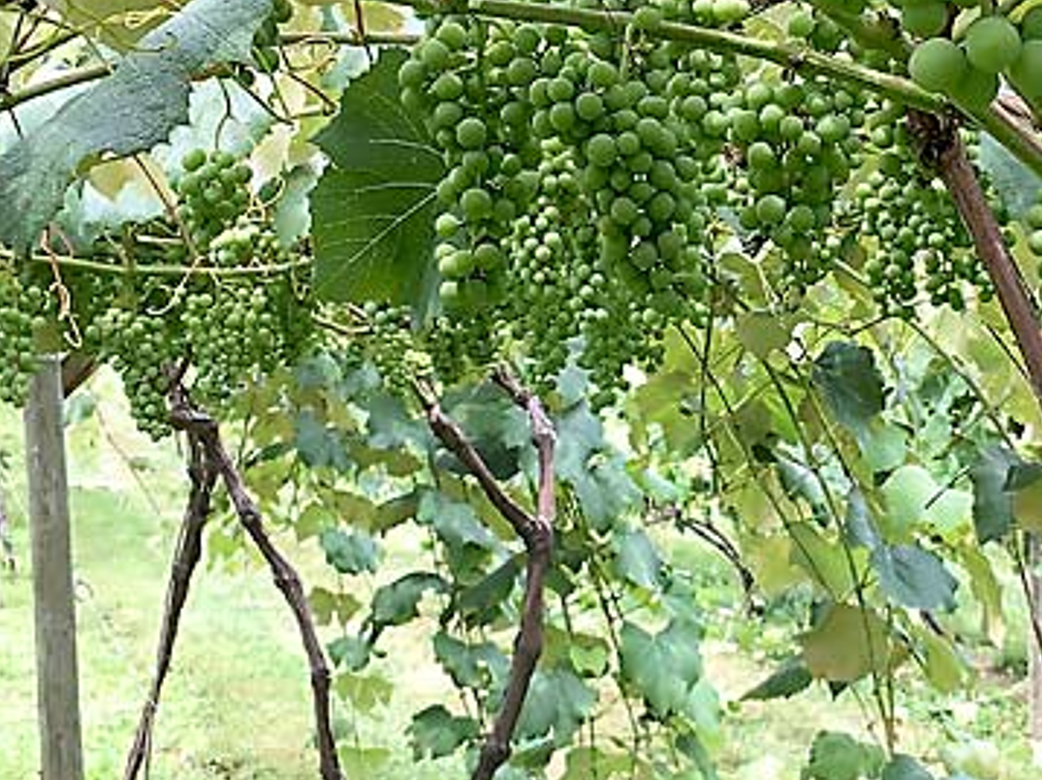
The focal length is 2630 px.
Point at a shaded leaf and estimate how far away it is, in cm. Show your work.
Pixel: (376, 193)
Opposite edges: (371, 301), (385, 50)
Size in pixels = sqrt((385 - 371)^2 + (301 - 50)^2) = 251 px
True size ≈ 13.4 cm
Depth = focal length * true size / size in pixels = 2630 * 13.4 / 251 = 140.4 cm
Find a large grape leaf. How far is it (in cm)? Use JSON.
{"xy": [120, 106], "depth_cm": 115.4}
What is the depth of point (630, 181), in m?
1.314
